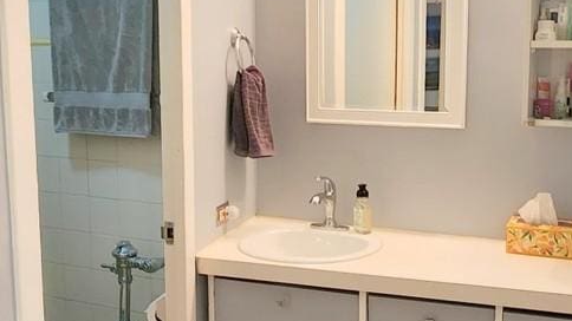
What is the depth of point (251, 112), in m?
2.180
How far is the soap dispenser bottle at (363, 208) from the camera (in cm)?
228.3
